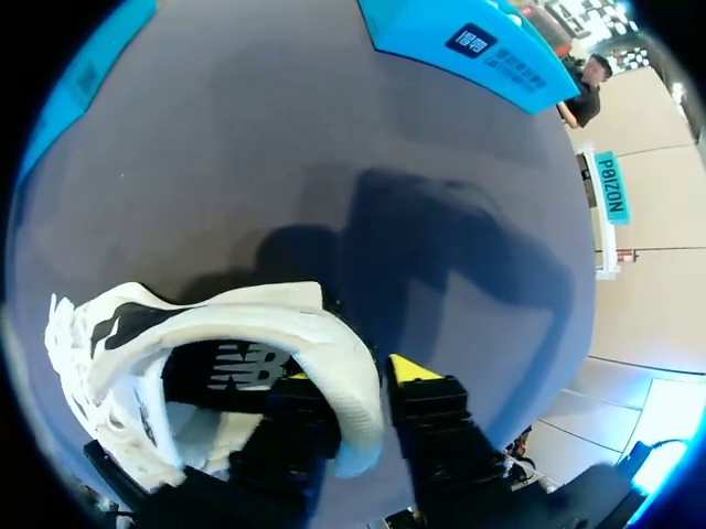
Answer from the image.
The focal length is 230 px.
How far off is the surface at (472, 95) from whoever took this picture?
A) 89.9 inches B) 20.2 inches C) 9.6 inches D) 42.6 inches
C)
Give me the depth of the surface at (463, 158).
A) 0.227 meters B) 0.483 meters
A)
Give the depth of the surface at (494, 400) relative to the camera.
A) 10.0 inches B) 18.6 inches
A)
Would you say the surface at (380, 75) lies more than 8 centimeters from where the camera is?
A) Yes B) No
A)
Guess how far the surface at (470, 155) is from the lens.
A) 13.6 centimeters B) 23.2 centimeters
B)
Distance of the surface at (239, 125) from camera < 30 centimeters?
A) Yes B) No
A)
